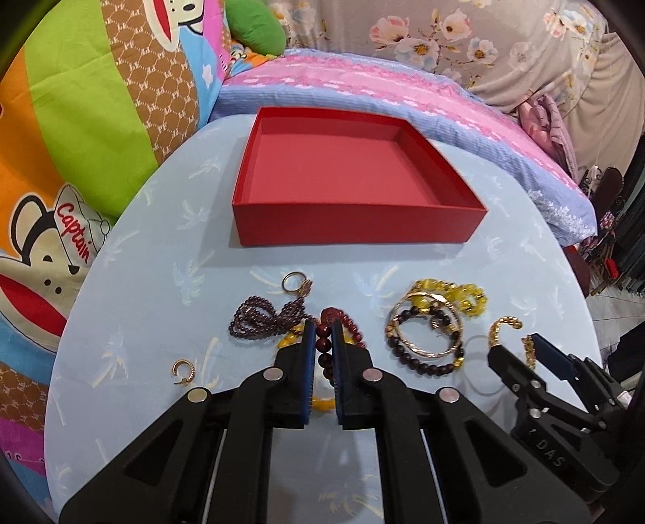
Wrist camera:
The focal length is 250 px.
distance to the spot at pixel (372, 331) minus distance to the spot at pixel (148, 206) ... -5 cm.
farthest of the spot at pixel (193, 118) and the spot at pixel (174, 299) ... The spot at pixel (193, 118).
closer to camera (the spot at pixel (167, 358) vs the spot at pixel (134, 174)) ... The spot at pixel (167, 358).
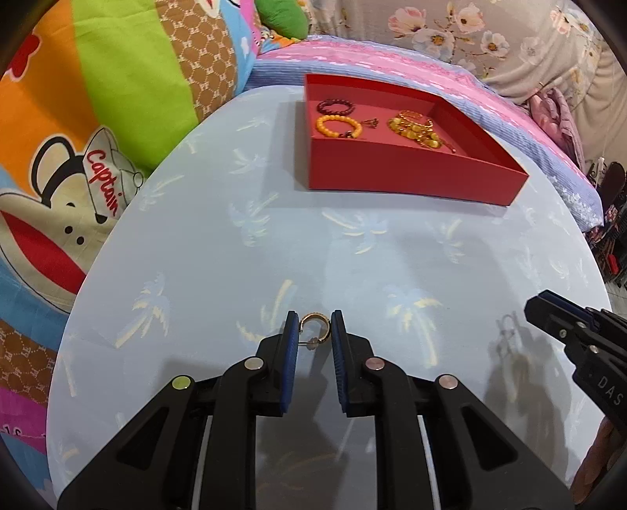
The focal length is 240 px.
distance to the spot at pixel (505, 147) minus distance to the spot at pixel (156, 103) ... 15 cm.
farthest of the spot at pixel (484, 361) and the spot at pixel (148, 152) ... The spot at pixel (148, 152).
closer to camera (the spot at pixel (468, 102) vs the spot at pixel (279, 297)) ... The spot at pixel (279, 297).
